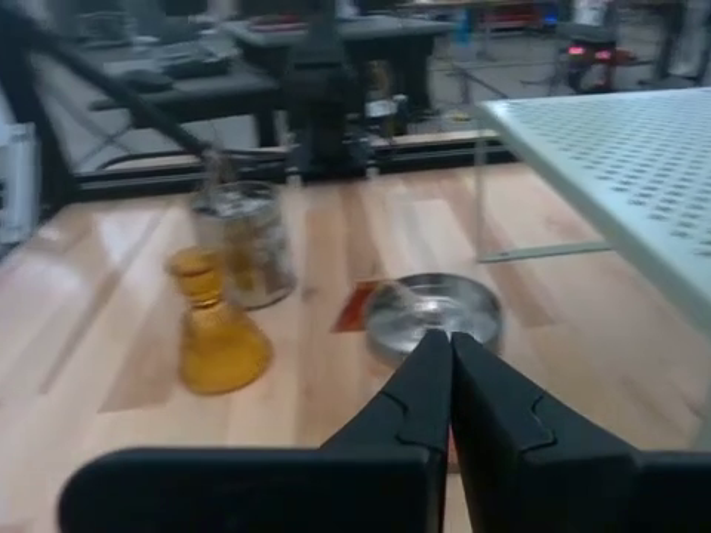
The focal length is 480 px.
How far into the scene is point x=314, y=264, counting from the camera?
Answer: 48.8 cm
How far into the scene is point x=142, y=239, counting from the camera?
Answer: 57.2 cm
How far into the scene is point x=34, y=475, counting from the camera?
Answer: 30.0 cm
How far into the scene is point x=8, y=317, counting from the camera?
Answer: 45.4 cm
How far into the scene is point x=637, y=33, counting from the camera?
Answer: 391.7 cm
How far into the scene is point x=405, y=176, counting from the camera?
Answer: 68.1 cm
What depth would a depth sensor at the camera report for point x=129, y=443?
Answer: 31.3 cm
